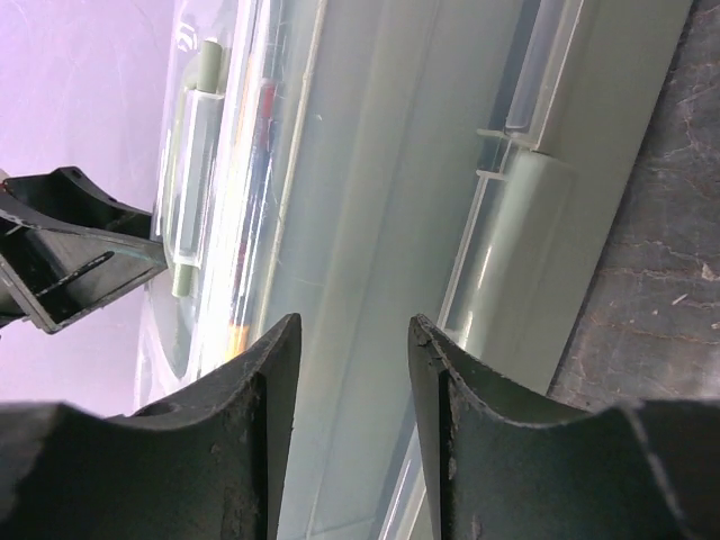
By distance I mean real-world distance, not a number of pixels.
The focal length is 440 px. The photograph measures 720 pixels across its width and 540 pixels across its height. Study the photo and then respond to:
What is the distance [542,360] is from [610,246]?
3.27 inches

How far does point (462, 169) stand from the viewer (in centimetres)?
17.8

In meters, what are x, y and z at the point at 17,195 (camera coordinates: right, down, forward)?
(-0.214, -0.048, 0.274)

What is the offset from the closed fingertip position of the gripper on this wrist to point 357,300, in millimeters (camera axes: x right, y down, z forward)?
(2, -6, 28)

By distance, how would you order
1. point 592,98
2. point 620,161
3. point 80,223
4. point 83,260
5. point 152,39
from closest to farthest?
point 592,98 < point 620,161 < point 83,260 < point 80,223 < point 152,39

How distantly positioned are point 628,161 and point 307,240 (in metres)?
0.147

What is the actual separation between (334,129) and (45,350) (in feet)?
2.416

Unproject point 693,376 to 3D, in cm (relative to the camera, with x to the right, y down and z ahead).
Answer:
(16.6, 5.2, 21.5)

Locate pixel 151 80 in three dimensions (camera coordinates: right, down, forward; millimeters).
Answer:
(-299, -277, 632)

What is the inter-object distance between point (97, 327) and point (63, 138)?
294 millimetres

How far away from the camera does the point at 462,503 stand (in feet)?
0.236

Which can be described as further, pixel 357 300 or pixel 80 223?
pixel 80 223

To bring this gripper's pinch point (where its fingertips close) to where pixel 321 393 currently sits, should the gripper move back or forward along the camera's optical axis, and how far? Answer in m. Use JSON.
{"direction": "forward", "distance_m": 0.038}

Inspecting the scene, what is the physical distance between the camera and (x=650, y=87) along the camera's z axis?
0.601 ft

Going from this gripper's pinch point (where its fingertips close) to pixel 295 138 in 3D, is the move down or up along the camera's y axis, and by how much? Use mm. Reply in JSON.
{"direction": "up", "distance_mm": 62}

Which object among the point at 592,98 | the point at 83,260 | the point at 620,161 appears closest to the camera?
the point at 592,98

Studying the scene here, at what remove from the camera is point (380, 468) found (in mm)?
218

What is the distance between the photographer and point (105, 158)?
63.7 centimetres

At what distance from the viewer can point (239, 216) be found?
153mm

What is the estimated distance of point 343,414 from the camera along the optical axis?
0.197 metres

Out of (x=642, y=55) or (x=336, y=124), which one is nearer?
(x=336, y=124)

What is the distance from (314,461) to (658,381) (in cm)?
18.1

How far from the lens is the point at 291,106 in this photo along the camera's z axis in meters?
0.143

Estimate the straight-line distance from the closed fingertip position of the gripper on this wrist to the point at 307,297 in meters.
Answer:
0.022

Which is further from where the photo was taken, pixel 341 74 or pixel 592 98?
pixel 592 98

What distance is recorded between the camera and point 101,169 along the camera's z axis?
0.638 meters

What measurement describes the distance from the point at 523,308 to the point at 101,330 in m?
0.721
